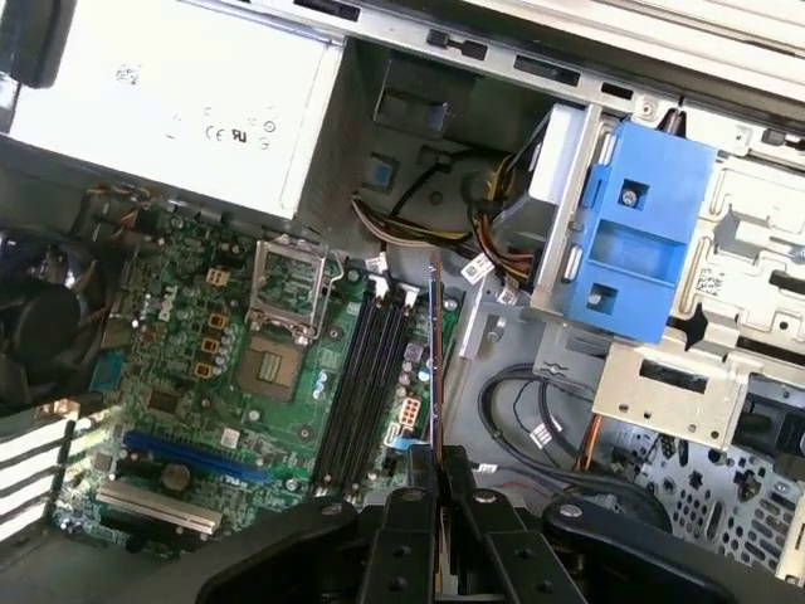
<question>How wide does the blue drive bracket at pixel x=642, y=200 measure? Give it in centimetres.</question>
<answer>It's about 4.5 centimetres across.</answer>
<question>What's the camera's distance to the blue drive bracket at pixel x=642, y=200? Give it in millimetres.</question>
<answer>About 199 millimetres.</answer>
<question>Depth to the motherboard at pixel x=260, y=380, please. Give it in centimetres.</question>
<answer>About 35.5 centimetres.</answer>
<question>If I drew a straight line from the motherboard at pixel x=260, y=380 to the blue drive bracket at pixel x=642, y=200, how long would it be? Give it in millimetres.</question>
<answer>269 millimetres or so.</answer>
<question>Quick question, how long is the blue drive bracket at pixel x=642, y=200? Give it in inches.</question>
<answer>I'd guess 3.2 inches.</answer>
